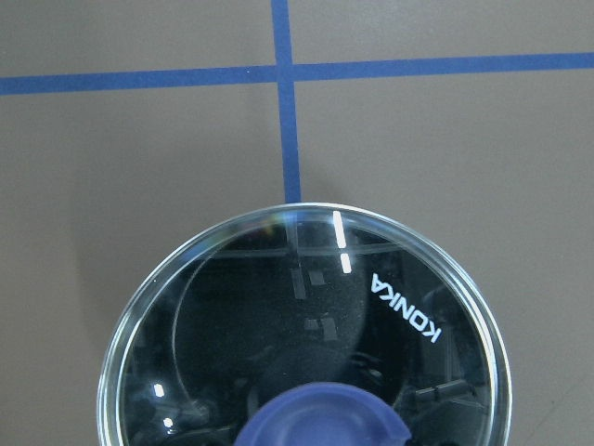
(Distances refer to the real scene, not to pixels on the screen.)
What is the distance between pixel 489,51 and pixel 571,112, measured point to point? Reply in plain English. Answer: approx 7 centimeters
please estimate depth for pixel 583,426
Reply in plain English. Answer: That's 29 centimeters.
Guess how far pixel 190,88 is from the lens. Reply in plain English. Answer: About 26 centimeters from the camera.
